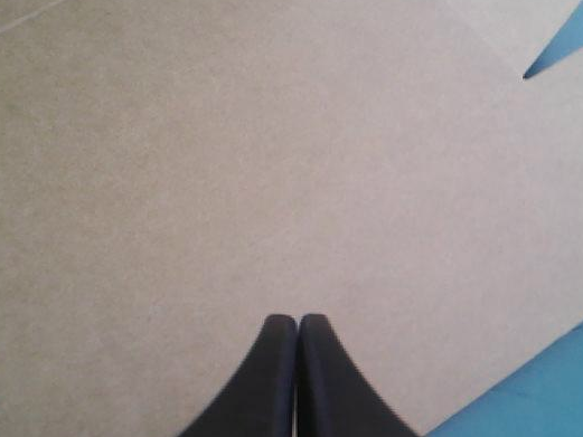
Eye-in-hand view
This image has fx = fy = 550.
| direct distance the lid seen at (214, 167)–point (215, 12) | 4.0 inches |
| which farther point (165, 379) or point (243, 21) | point (243, 21) |
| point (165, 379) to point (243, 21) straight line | 7.8 inches |
